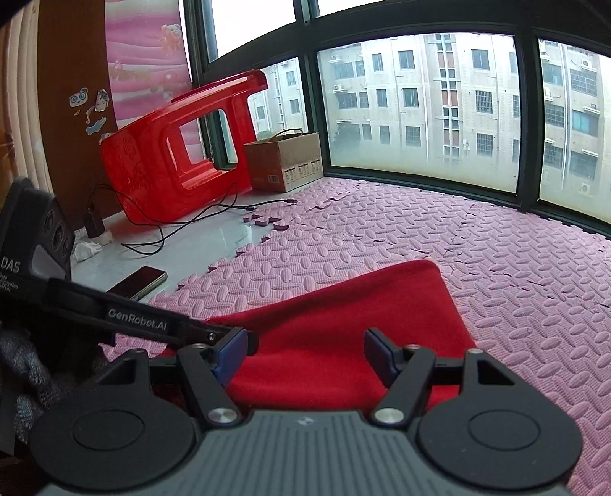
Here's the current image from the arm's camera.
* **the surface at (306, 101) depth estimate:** 75.4 centimetres
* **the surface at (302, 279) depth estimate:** 35.5 centimetres
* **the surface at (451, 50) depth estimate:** 44.5 centimetres
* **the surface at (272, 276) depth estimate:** 37.1 centimetres
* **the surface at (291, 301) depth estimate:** 22.4 centimetres
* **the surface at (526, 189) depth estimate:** 45.9 centimetres
